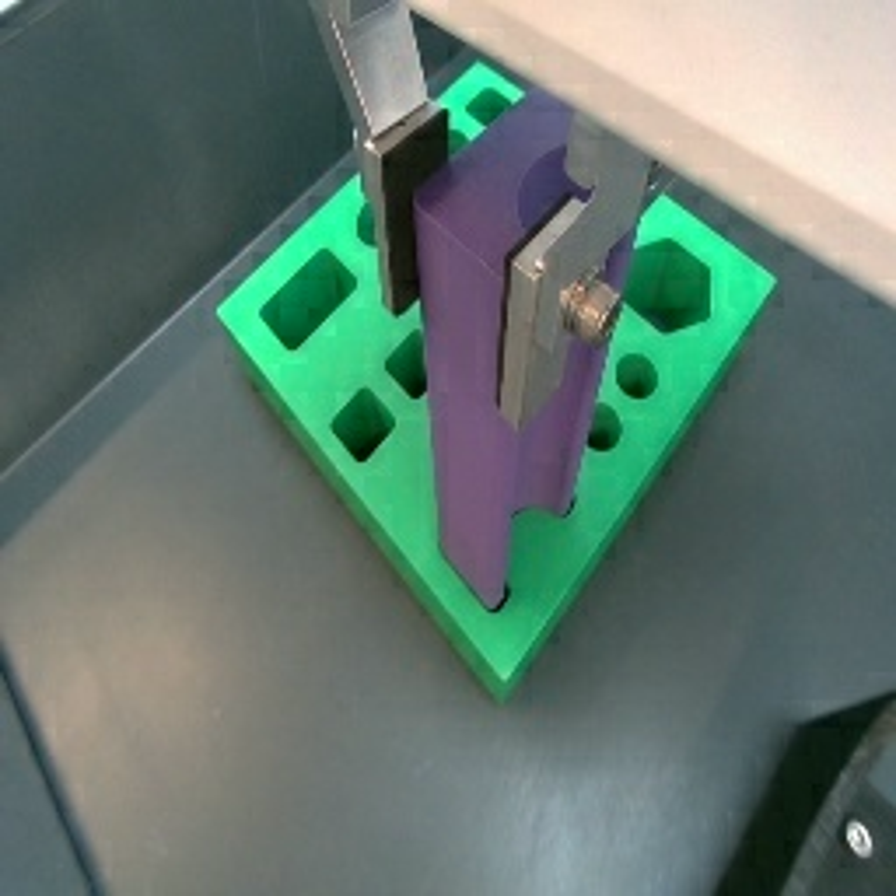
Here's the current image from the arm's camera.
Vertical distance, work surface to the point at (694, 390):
0.05 m
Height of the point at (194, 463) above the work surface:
0.00 m
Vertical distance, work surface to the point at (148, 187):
0.06 m
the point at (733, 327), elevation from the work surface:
0.05 m
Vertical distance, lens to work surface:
0.29 m
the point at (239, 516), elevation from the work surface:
0.00 m
